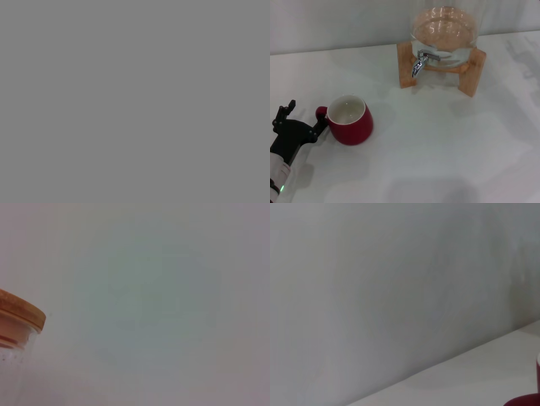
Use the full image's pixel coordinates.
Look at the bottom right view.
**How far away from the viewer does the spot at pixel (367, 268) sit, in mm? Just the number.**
400

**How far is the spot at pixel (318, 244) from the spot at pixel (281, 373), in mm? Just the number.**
191

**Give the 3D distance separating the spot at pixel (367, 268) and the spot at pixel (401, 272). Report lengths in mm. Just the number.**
57

